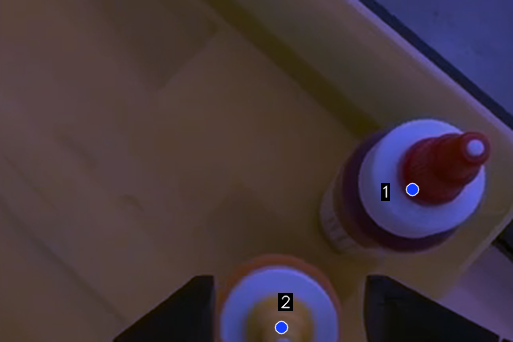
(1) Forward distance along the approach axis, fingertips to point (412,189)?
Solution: 1.9 cm
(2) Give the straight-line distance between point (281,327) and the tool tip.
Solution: 0.9 cm
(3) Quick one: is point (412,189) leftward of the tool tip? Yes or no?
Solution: no
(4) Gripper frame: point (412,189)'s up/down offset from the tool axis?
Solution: up 1.9 cm
